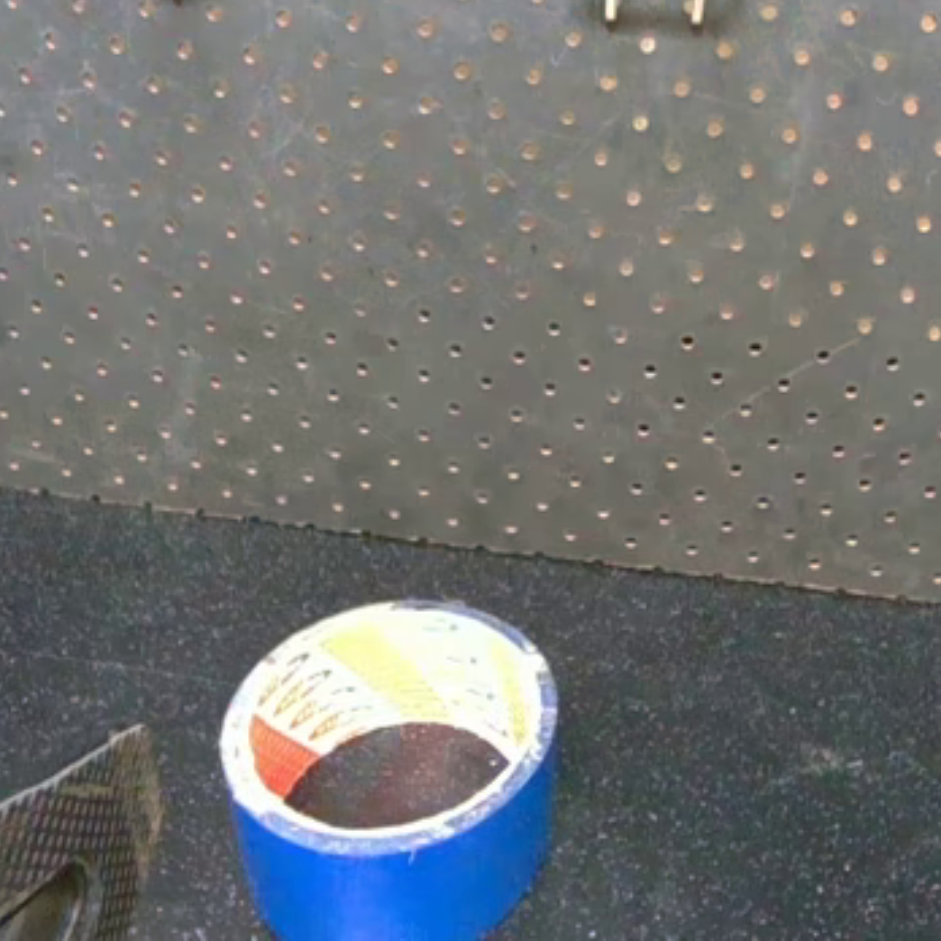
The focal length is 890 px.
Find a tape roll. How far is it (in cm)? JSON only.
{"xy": [390, 720], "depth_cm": 30.0}
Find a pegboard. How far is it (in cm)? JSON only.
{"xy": [877, 287], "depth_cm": 31.7}
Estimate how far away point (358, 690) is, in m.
0.29
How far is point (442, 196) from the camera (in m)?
0.33
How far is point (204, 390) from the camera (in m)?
0.38
